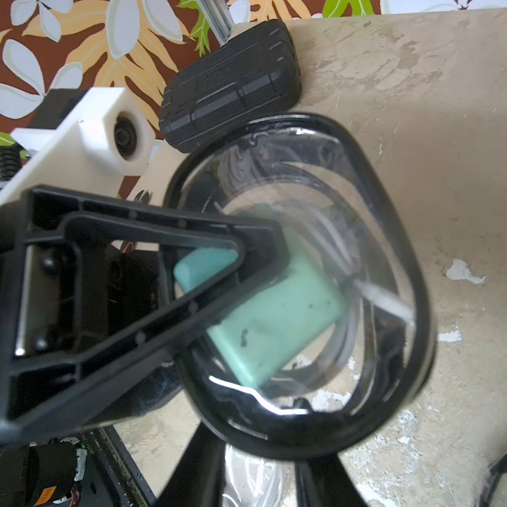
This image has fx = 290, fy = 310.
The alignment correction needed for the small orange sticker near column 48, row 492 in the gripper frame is 10 in to the left and 12 in down.
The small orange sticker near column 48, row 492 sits 17 in from the gripper's fingertips.
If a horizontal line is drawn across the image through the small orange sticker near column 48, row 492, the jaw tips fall above it.
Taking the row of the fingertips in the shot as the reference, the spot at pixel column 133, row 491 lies below it.
